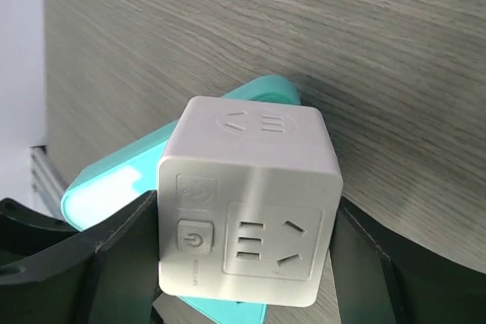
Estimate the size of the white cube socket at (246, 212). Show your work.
Actual span ≈ 7.7 cm
Endpoints: (239, 300), (257, 102)
Apparent span = √((257 - 239)² + (300 - 102)²) = 199 px
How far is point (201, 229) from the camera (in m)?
0.131
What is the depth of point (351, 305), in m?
0.115
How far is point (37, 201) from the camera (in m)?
0.644
